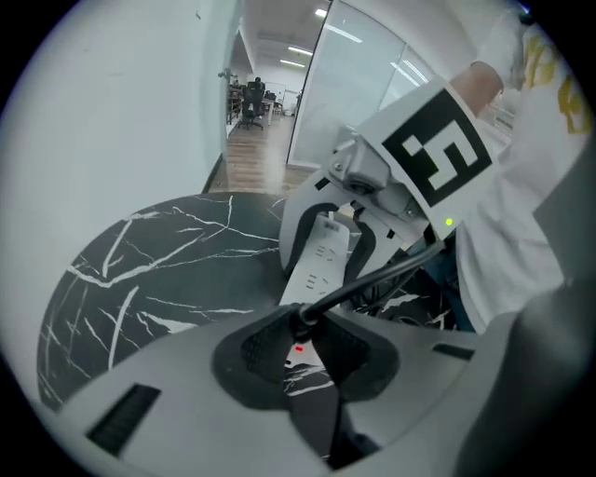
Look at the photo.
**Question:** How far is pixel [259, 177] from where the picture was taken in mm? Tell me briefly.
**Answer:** Pixel [259, 177] sits 1569 mm from the camera.

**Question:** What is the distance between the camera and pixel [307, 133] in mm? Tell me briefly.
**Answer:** Along the camera's viewing axis, pixel [307, 133] is 1601 mm out.

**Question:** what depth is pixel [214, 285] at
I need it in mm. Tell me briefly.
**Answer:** Measured from the camera, pixel [214, 285] is 135 mm away.

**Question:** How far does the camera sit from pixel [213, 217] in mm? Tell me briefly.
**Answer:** The estimated depth of pixel [213, 217] from the camera is 190 mm.

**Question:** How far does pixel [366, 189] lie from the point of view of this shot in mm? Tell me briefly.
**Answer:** Measured from the camera, pixel [366, 189] is 82 mm away.

